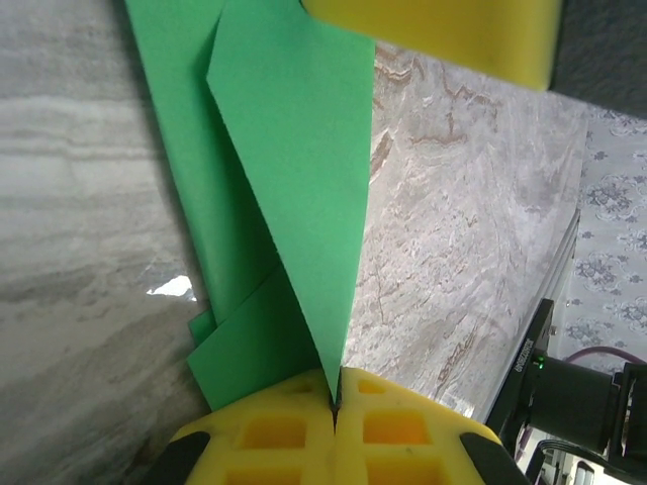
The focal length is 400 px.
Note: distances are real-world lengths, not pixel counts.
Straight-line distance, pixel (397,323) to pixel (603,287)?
58.4 cm
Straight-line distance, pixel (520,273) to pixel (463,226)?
14.3 cm
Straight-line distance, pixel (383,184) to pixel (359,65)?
3.4 cm
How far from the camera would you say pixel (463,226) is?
16.8 cm
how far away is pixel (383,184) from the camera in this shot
10.8 cm
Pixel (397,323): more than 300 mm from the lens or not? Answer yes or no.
no
